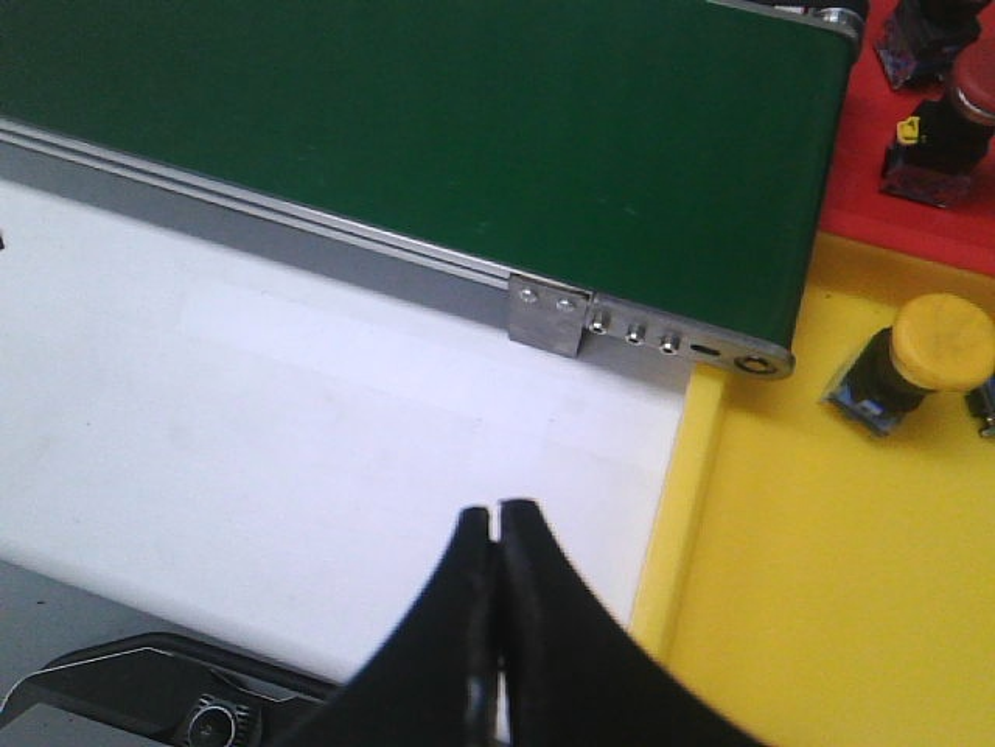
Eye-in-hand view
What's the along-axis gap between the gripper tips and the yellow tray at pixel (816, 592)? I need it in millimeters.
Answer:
It's 171 millimeters.
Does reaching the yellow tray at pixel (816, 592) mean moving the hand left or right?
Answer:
Right, that's it.
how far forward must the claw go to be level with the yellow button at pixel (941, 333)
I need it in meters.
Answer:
I'd say 0.171 meters.
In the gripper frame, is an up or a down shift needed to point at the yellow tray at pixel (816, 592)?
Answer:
In the gripper's own frame, the vertical direction toward the yellow tray at pixel (816, 592) is down.
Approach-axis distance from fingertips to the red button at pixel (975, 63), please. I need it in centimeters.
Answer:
24.8 centimeters along the approach axis.
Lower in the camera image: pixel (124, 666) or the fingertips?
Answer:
In the camera image, pixel (124, 666) appears lower than the fingertips.
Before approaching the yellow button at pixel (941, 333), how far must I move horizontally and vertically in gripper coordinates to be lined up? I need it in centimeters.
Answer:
The gripper should go 16.0 centimeters to the right and 2.1 centimeters down.
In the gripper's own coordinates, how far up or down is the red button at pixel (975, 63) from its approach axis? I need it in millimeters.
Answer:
The gripper's vertical error to the red button at pixel (975, 63), expressed in its own frame, is 72 millimeters up.
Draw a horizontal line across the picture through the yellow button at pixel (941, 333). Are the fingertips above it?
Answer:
No.
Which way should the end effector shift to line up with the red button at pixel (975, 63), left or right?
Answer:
Right, as far as I can tell.
